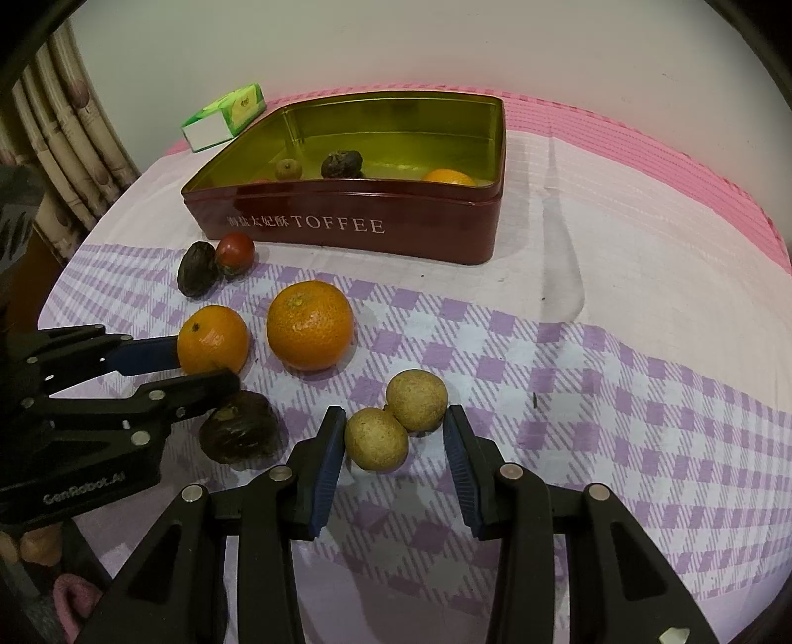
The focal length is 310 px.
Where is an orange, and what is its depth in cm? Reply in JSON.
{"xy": [309, 318], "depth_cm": 12.5}
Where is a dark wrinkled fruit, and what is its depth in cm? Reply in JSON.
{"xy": [240, 430], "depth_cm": 10.8}
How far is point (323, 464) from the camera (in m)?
0.084
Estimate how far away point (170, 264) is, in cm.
20.8
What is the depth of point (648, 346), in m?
0.128
